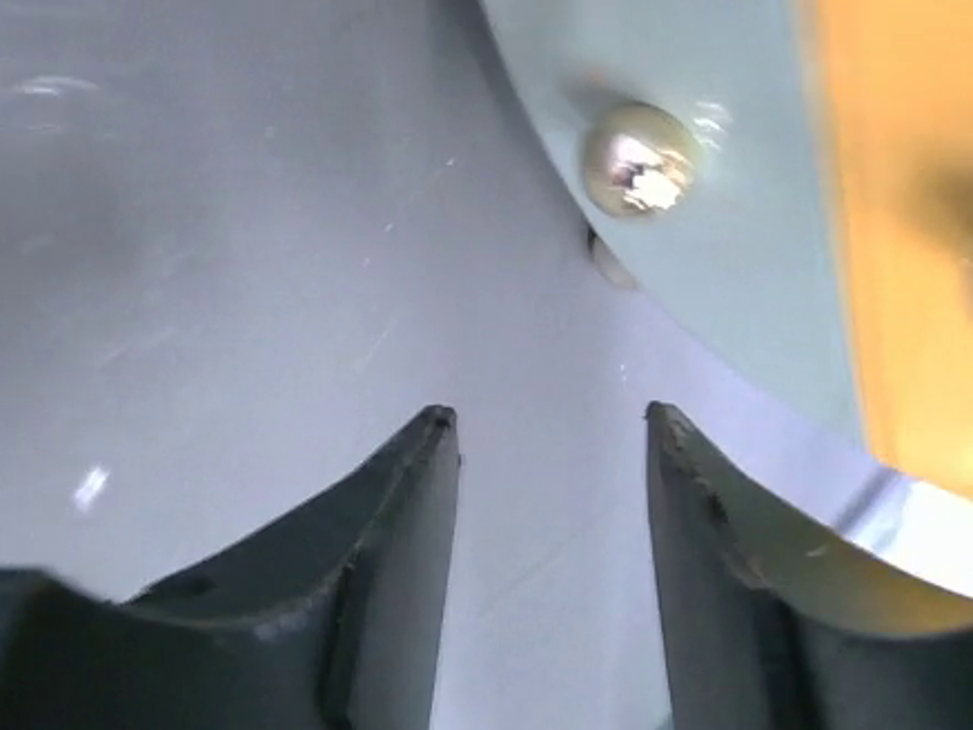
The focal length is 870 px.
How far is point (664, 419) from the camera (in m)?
0.136
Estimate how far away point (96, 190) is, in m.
0.151
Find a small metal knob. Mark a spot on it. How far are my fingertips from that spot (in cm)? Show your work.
Where the fingertips would meet: at (549, 425), depth ≈ 14.9 cm
Small metal knob: at (637, 154), depth ≈ 15.8 cm
Forward = object depth − fingertip depth = 15.8 − 14.9 = 0.9 cm
Right of the fingertips ≈ 1.6 cm
Down from the fingertips ≈ -4.8 cm
Total distance = √(forward² + right² + down²) = √(0.9² + 1.6² + (-4.8)²) = 5.1 cm
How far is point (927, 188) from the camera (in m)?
0.125
